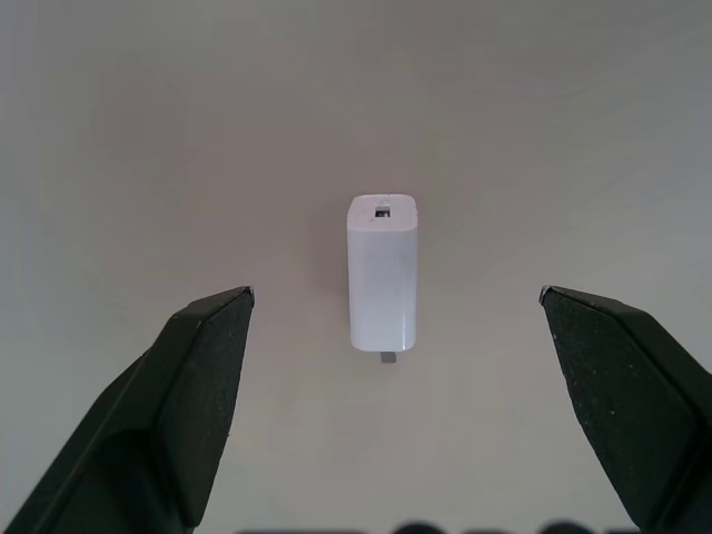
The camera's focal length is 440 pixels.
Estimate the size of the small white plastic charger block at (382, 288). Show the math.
Physical size: about 5.8 cm
Endpoints: (382, 194), (382, 352)
Size in pixels = 352 - 194 = 158 px
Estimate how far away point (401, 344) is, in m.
0.159
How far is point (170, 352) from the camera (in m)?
0.068
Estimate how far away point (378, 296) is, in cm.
14.9
